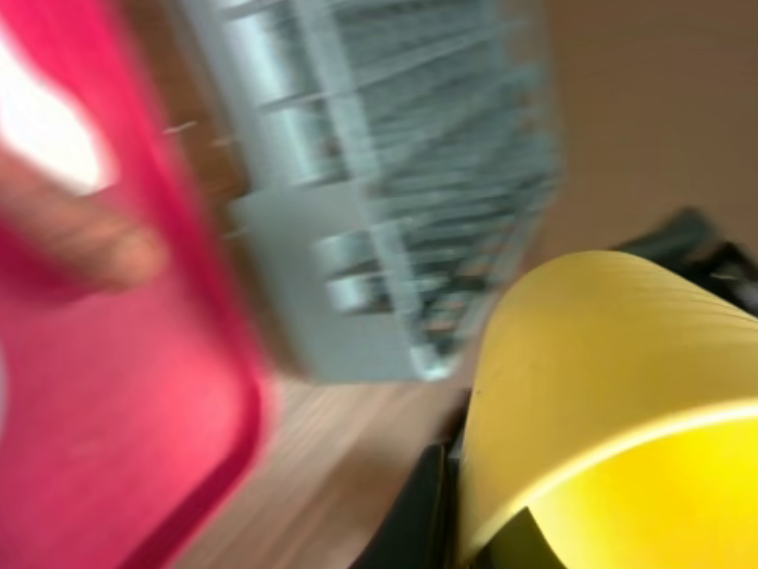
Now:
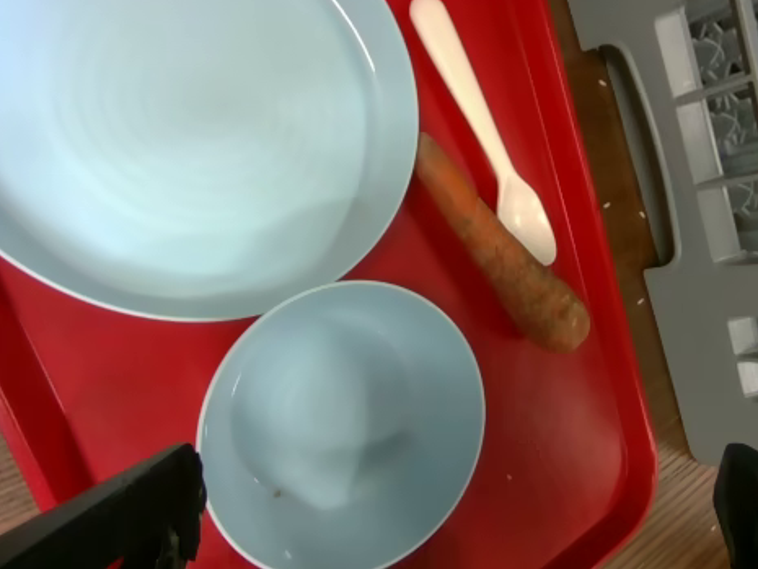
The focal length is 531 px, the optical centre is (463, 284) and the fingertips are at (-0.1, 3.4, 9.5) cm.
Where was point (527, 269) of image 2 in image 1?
[50, 196]
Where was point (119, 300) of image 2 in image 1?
out of view
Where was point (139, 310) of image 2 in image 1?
out of view
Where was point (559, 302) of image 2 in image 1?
[109, 233]
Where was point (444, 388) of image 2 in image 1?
out of view
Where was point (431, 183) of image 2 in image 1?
out of view
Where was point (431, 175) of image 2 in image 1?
out of view
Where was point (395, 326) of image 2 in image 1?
out of view
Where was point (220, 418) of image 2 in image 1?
out of view
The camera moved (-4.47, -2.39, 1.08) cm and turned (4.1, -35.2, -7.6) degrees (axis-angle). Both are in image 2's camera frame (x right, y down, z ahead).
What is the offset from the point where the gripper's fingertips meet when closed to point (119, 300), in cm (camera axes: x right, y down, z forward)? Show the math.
Match in image 1: out of view, so can't triangulate
Estimated depth ≈ 19.6 cm
Right of the camera = (x − centre x) × depth ÷ focal length = (119 − 463) × 19.6 ÷ 531 = -12.7 cm
Down from the camera = (y − centre y) × depth ÷ focal length = (300 − 284) × 19.6 ÷ 531 = 0.6 cm
Offset = (right, down, depth) − fingertips = (-12.7, 0.6, 19.6) − (-0.1, 3.4, 9.5) = (-12.6, -2.8, 10.1) cm
Between the fingers? no
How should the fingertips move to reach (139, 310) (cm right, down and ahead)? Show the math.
Match in image 1: out of view, so can't triangulate
Estimated depth ≈ 19.6 cm
Right of the camera = (x − centre x) × depth ÷ focal length = (139 − 463) × 19.6 ÷ 531 = -12.0 cm
Down from the camera = (y − centre y) × depth ÷ focal length = (310 − 284) × 19.6 ÷ 531 = 1.0 cm
Offset = (right, down, depth) − fingertips = (-12.0, 1.0, 19.6) − (-0.1, 3.4, 9.5) = (-11.9, -2.4, 10.1) cm
Between the fingers? no
